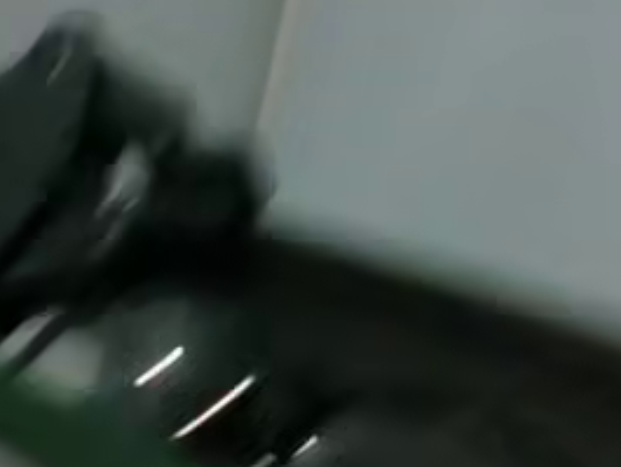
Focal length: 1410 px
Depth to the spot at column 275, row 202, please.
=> 86.0 centimeters
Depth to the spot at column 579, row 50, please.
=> 66.2 centimeters
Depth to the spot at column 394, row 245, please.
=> 75.9 centimeters
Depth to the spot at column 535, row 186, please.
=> 67.3 centimeters
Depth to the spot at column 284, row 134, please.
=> 86.4 centimeters
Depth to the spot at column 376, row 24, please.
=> 79.9 centimeters
